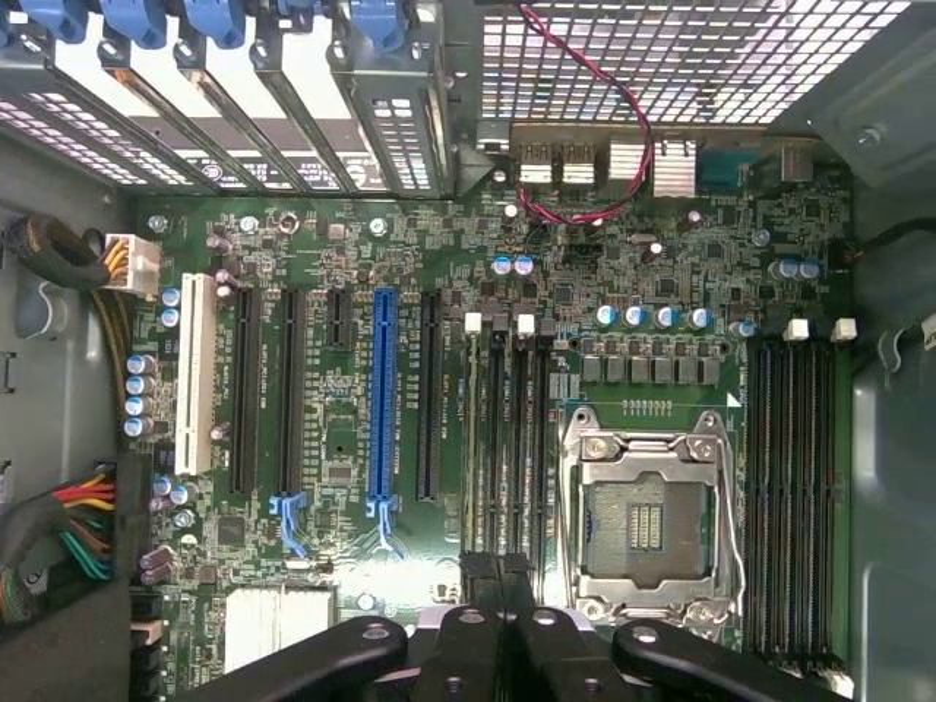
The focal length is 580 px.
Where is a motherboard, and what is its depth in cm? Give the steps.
Position in the image: (391, 388)
Opposite edges: (133, 447), (846, 415)
Span in the image = sqrt((846 - 133)^2 + (447 - 415)^2) = 714 px
Actual span: about 31.7 cm
Depth = focal length * actual span / span in the image = 580 * 31.7 / 714 = 25.8 cm
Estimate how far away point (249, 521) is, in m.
0.255
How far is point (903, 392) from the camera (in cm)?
23.0
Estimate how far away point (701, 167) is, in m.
0.247
